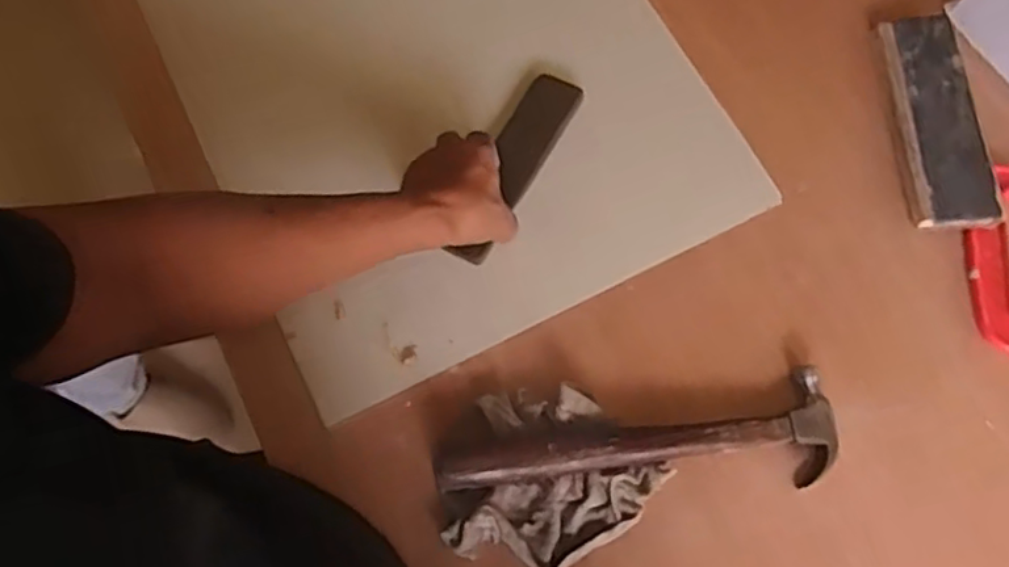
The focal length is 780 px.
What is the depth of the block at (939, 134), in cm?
72.3
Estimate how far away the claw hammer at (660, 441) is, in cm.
62.4
